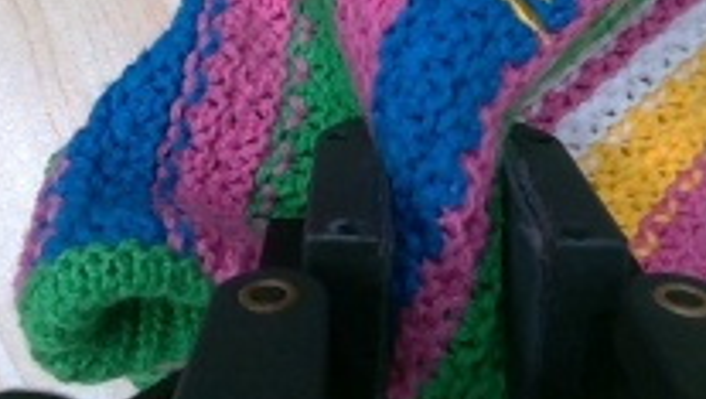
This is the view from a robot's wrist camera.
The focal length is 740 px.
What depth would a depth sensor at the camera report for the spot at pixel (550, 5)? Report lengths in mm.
Somewhere near 84 millimetres.
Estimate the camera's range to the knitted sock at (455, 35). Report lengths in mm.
I'd estimate 84 millimetres.
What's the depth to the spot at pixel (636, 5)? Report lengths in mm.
93 millimetres from the camera.
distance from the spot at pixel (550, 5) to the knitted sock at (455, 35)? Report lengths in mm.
Just about 12 millimetres.
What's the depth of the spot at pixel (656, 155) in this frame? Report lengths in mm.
Its depth is about 97 millimetres.
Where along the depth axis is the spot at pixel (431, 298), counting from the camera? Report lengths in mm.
Looks like 82 millimetres.
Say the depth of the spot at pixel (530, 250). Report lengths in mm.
74 millimetres.
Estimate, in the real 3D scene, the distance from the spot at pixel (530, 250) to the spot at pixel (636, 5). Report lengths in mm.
Best guess: 40 millimetres.
